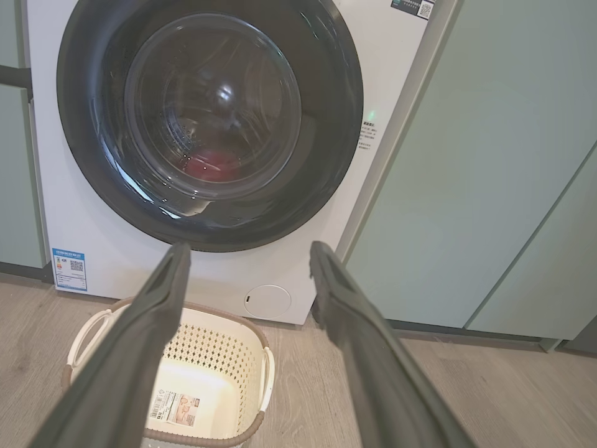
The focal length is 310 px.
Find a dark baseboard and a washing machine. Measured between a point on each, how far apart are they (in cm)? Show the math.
Dark baseboard: at (40, 274), depth ≈ 69.5 cm
Washing machine: at (214, 101), depth ≈ 53.0 cm
Gap in the image plane ≈ 54.2 cm
Depth gap = 69.5 - 53.0 = 16.5 cm
Distance = √(gap in the image plane² + depth gap²) = √(54.2² + 16.5²) = 56.7 cm
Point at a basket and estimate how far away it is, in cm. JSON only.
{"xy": [214, 378], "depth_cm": 61.7}
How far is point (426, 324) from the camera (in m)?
0.82
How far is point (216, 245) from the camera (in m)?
0.60
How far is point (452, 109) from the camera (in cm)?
53.1
